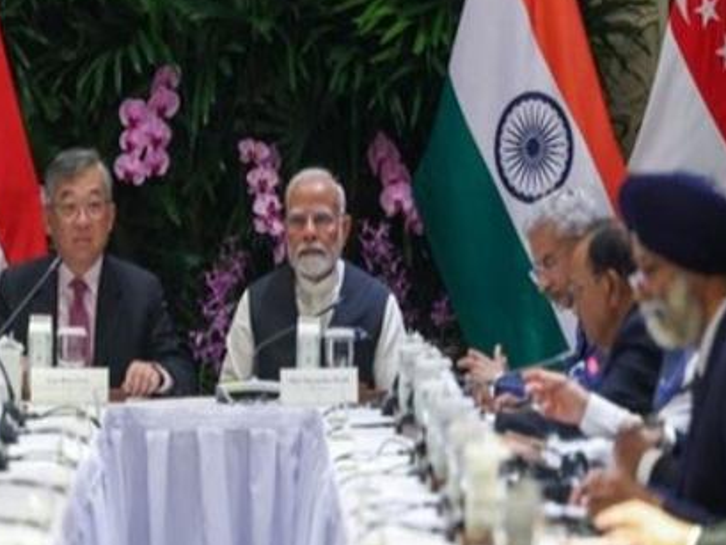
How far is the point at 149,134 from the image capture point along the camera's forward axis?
15871mm

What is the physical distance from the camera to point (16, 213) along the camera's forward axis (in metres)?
15.4

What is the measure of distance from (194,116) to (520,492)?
852cm

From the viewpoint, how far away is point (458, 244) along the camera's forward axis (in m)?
15.7

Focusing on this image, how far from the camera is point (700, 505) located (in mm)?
8411

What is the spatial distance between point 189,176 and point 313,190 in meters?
2.43

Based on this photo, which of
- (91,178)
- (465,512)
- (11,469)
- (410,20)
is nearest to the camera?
(465,512)

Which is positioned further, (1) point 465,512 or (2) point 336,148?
(2) point 336,148

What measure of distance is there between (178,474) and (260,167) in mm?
3992

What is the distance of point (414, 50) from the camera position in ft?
52.0

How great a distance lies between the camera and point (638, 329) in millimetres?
11021

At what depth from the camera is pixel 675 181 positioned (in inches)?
348

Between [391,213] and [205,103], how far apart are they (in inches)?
30.3

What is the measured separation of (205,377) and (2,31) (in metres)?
1.37

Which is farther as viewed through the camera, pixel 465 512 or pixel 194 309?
pixel 194 309

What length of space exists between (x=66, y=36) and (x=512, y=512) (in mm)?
9076

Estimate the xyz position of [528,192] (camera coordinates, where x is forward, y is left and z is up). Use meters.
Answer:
(15.63, -0.54, 0.26)

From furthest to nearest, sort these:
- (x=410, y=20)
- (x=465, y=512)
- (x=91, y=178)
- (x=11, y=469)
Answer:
(x=410, y=20)
(x=91, y=178)
(x=11, y=469)
(x=465, y=512)

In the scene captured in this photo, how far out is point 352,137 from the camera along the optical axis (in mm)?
16109

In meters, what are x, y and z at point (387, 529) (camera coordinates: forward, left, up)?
(8.73, -0.05, -0.47)

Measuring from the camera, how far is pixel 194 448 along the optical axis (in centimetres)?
1208

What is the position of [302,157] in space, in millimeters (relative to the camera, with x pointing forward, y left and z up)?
(16082, 203, 388)

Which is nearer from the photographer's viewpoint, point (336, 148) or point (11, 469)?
point (11, 469)
